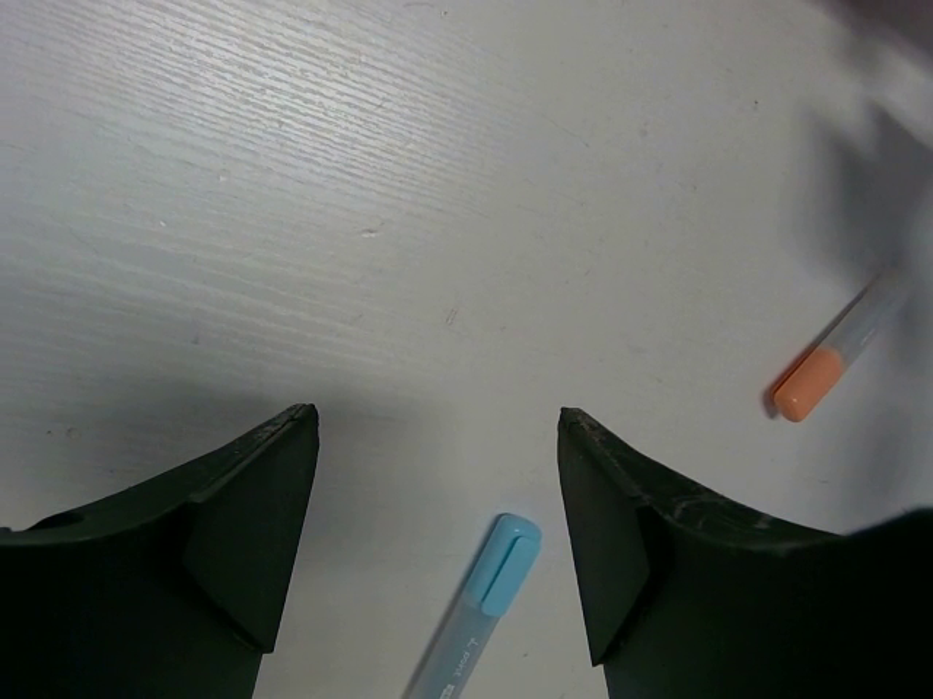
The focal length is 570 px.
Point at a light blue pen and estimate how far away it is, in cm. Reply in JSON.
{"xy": [503, 564], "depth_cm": 26.3}
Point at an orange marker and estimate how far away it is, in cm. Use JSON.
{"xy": [798, 393], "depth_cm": 32.4}
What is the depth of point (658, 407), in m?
0.299
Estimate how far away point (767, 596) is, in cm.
5.0
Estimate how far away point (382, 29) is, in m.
0.202
